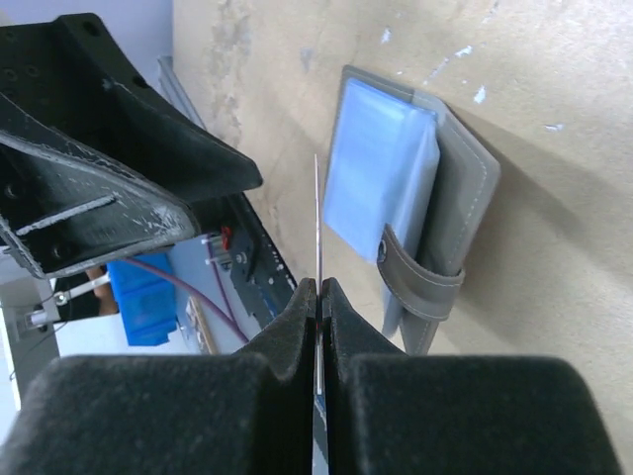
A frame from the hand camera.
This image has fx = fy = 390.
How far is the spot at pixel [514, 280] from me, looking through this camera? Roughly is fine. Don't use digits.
eighteen centimetres
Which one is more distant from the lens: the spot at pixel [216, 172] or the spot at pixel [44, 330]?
the spot at pixel [44, 330]
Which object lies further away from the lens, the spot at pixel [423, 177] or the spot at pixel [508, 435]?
the spot at pixel [423, 177]
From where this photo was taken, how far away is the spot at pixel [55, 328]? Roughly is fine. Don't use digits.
one hundred sixteen centimetres
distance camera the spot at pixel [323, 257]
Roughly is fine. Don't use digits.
thirty-two centimetres
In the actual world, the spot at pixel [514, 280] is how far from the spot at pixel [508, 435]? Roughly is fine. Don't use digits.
sixteen centimetres
